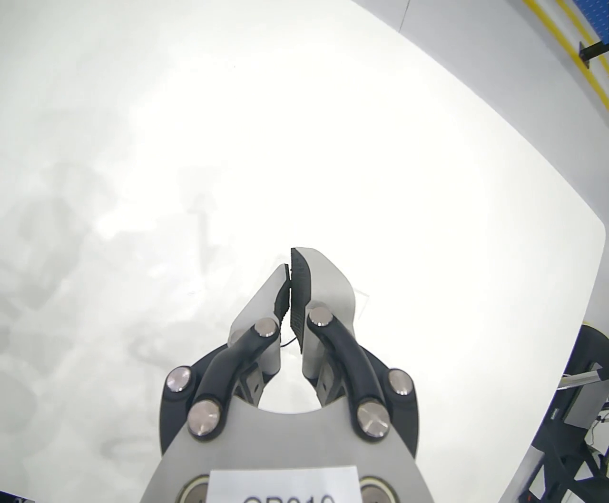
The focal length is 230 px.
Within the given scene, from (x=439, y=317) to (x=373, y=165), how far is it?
0.642 feet

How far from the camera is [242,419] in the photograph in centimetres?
6.1

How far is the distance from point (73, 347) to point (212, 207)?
6.38 inches

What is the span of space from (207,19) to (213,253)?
209mm

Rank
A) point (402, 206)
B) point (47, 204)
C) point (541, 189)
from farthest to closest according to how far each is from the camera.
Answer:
1. point (541, 189)
2. point (402, 206)
3. point (47, 204)

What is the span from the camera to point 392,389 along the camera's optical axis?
69 millimetres

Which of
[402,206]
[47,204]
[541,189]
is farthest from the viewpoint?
[541,189]

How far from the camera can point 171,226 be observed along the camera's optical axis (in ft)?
0.65

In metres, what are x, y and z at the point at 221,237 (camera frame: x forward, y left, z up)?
(0.209, 0.065, 0.015)

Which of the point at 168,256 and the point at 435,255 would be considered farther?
the point at 435,255

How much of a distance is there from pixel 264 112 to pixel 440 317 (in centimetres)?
29.7

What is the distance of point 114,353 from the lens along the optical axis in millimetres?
197

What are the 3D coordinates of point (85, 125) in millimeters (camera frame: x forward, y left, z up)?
(176, 166, 105)

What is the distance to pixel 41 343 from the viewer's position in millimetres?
183

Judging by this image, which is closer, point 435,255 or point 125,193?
point 125,193

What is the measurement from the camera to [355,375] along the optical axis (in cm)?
6.8

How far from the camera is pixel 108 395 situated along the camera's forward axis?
0.651 feet

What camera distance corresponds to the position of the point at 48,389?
186 mm

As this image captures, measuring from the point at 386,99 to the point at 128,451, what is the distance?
42.4 cm

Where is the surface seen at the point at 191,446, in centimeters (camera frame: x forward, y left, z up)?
(5.5, 2.4, -4.5)

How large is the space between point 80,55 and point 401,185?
313 millimetres

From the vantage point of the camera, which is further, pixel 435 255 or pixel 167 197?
pixel 435 255

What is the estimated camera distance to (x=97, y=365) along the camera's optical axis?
0.638 feet
